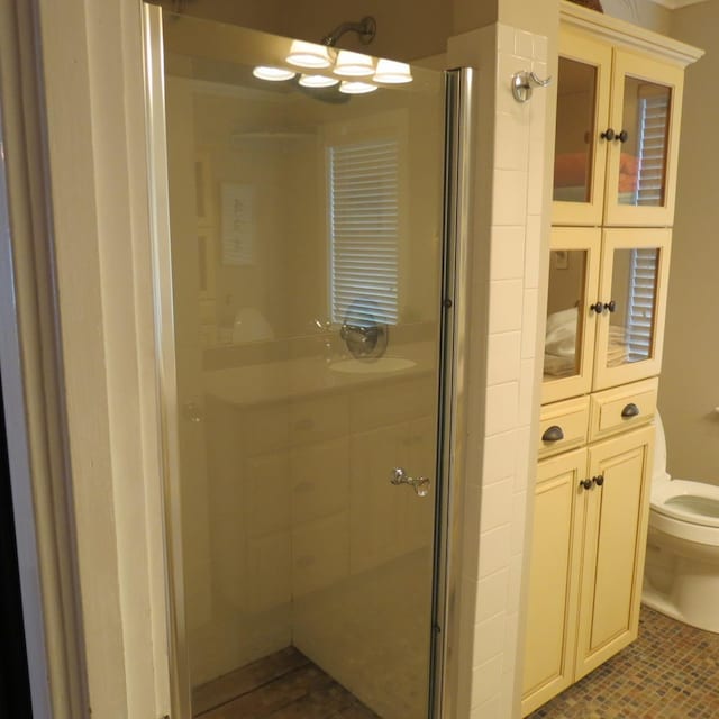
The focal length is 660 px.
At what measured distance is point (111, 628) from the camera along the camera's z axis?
0.57 metres

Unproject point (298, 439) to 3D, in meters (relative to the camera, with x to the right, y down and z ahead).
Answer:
(-0.19, 0.25, 2.05)

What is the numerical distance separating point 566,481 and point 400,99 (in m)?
1.15

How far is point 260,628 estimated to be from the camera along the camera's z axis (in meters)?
2.12

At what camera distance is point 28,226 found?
490mm

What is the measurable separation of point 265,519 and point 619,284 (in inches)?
52.0

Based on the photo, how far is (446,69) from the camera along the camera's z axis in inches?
58.8

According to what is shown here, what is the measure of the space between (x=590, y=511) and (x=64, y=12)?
1942 mm

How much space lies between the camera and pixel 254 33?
1.20m

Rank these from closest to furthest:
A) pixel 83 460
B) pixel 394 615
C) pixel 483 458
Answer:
pixel 83 460, pixel 483 458, pixel 394 615

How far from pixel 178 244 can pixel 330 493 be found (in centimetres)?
87

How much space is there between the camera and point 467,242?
1486 mm

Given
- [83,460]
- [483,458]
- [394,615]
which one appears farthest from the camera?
[394,615]

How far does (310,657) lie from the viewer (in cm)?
214

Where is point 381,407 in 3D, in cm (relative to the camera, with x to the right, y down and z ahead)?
(6, 13, 185)

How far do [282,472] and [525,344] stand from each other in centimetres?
88

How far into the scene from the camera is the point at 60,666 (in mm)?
558

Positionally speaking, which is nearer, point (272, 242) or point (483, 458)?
point (483, 458)

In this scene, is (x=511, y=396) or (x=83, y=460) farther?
(x=511, y=396)

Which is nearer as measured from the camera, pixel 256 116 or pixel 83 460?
pixel 83 460

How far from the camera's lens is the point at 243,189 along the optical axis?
6.05 ft

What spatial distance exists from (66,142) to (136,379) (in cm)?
19

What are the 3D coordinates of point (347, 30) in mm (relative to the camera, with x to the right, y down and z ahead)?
(-33, -911, 1833)
